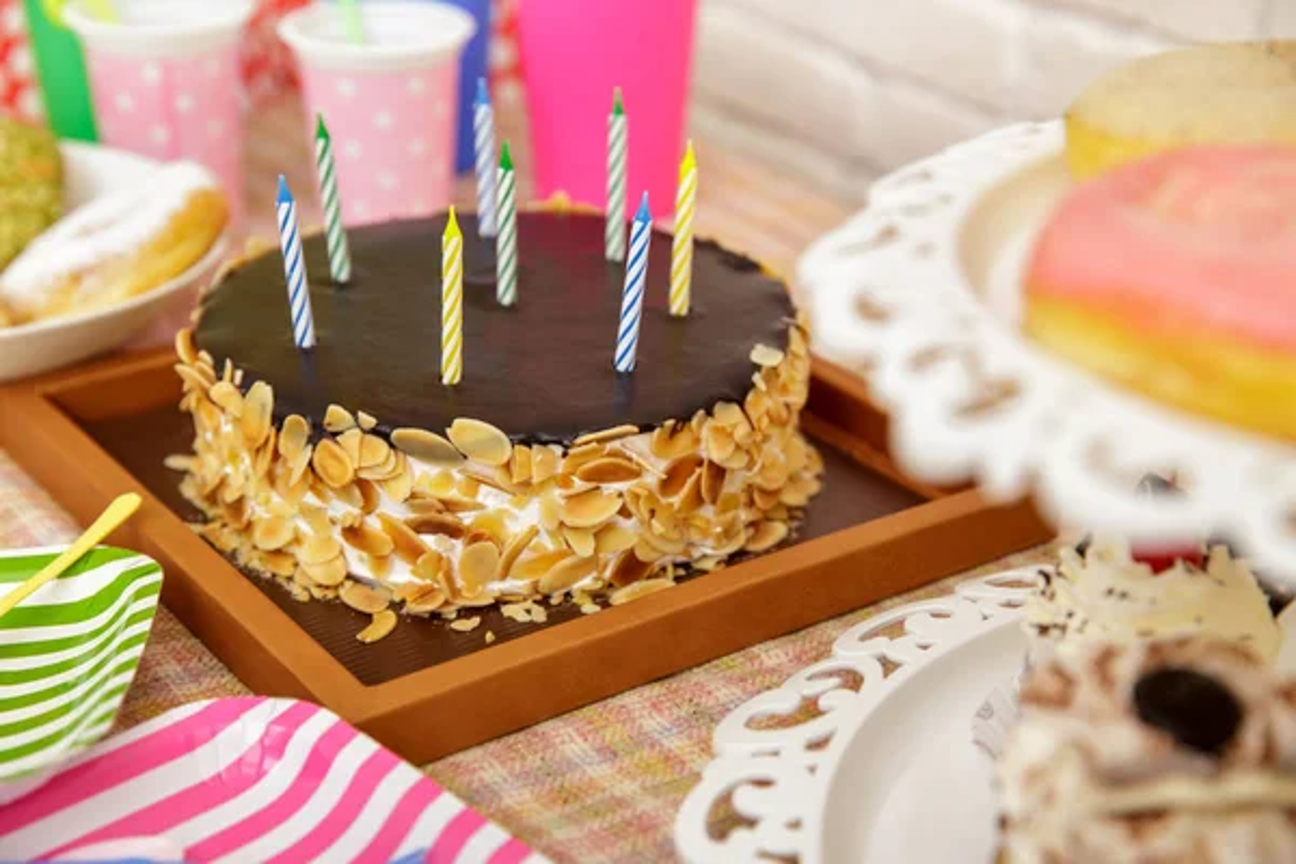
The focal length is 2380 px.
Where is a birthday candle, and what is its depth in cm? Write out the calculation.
Location: (633, 290)
Edges: (623, 370), (646, 193)
Apparent span = sqrt((646 - 623)**2 + (370 - 193)**2) = 178 px
True span ~ 5.7 cm
Distance from the camera = focal length * true span / apparent span = 2380 * 5.7 / 178 = 76.2 cm
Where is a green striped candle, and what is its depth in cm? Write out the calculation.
Location: (616, 180)
Edges: (614, 260), (618, 87)
Apparent span = sqrt((618 - 614)**2 + (260 - 87)**2) = 173 px
True span ~ 6.2 cm
Distance from the camera = focal length * true span / apparent span = 2380 * 6.2 / 173 = 85.3 cm
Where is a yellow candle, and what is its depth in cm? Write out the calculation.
Location: (452, 303)
Edges: (452, 208), (452, 385)
Apparent span = 385 - 208 = 177 px
True span ~ 5.5 cm
Distance from the camera = focal length * true span / apparent span = 2380 * 5.5 / 177 = 74.0 cm
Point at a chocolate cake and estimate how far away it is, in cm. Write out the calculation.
Location: (497, 433)
Edges: (199, 426), (795, 420)
Apparent span = sqrt((795 - 199)**2 + (426 - 420)**2) = 596 px
True span ~ 18.9 cm
Distance from the camera = focal length * true span / apparent span = 2380 * 18.9 / 596 = 75.5 cm
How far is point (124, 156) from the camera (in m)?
0.981
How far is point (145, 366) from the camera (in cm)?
88.6
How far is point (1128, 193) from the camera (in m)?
0.550
